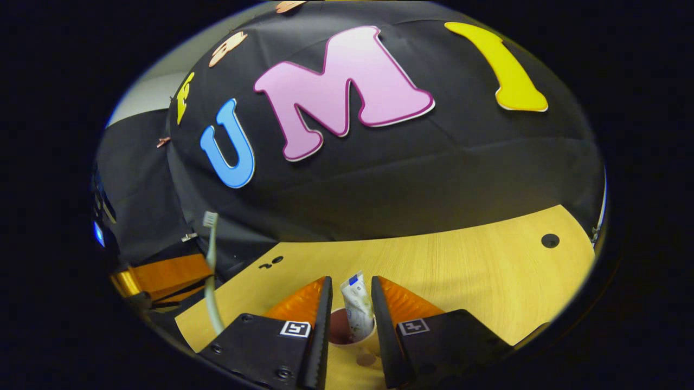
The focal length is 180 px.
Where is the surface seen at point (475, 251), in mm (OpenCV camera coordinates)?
(251, 115, 262)

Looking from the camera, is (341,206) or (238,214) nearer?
(341,206)

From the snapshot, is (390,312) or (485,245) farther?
(485,245)

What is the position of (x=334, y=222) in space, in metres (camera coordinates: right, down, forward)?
(-0.039, 0.075, 0.499)

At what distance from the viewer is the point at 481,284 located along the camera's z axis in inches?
7.32

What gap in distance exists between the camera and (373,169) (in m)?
0.36

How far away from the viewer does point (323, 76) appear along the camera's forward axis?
0.894 ft

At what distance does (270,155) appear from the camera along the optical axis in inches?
16.81

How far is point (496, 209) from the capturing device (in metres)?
0.30

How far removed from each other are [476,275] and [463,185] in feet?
0.68

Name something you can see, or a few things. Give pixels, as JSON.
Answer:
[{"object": "cup", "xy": [339, 330]}, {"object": "soft toothpaste", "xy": [357, 308]}]

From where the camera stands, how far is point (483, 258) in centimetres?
23.3

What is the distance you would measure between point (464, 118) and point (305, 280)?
542 millimetres

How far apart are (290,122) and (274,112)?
59 millimetres

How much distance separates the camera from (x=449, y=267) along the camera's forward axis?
0.26 metres

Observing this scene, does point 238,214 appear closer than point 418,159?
No

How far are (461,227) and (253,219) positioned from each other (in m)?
0.71

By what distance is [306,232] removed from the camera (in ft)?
1.88
